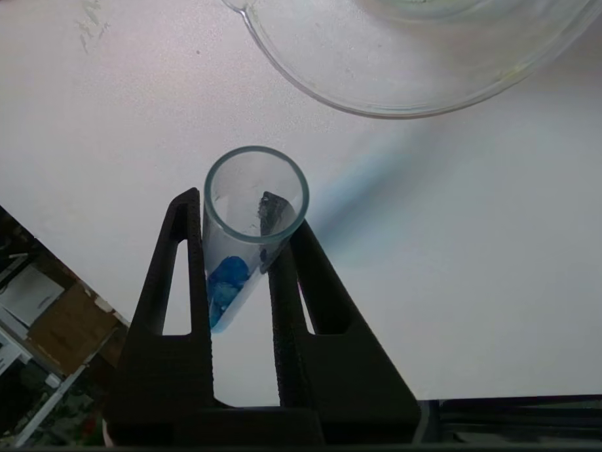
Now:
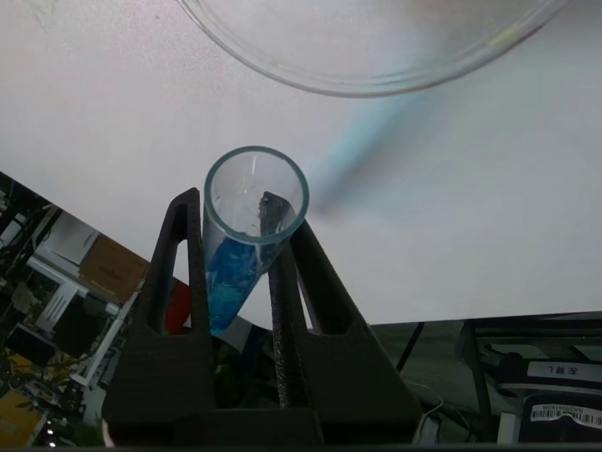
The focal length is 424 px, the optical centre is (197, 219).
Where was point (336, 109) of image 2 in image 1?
[344, 156]
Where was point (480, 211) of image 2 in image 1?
[463, 272]
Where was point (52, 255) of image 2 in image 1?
[2, 312]
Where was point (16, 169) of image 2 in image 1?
[6, 194]
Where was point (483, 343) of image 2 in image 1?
[448, 430]
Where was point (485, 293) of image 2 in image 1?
[459, 367]
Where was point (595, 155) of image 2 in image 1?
[567, 221]
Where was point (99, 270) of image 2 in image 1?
[50, 335]
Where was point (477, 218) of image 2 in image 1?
[459, 280]
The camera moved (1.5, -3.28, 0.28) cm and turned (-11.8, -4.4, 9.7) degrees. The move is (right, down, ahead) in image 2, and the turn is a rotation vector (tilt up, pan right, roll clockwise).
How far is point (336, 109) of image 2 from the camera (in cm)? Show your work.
In image 1: (344, 156)
Lens distortion: small
Without the rotation = (344, 156) rotated by (11.8, 4.4, -9.7) degrees = (370, 30)
Shift in y = 30 - 109 = -79 px
Pixels from centre = 30 - 219 = -189 px
Depth = (focal length × move down - pixels from centre × move ahead) / shift = (424 × (-3.28) - (-189) × 0.28) / (-79) = (-1390.72 - (-52.92)) / (-79) = -1337.8 / (-79) = 16.9 cm
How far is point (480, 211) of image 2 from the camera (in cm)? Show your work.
In image 1: (463, 272)
Lens distortion: small
Without the rotation = (463, 272) rotated by (11.8, 4.4, -9.7) degrees = (511, 134)
Shift in y = 134 - 211 = -77 px
Pixels from centre = 134 - 219 = -85 px
Depth = (focal length × move down - pixels from centre × move ahead) / shift = (424 × (-3.28) - (-85) × 0.28) / (-77) = (-1390.72 - (-23.8)) / (-77) = -1366.92 / (-77) = 17.8 cm
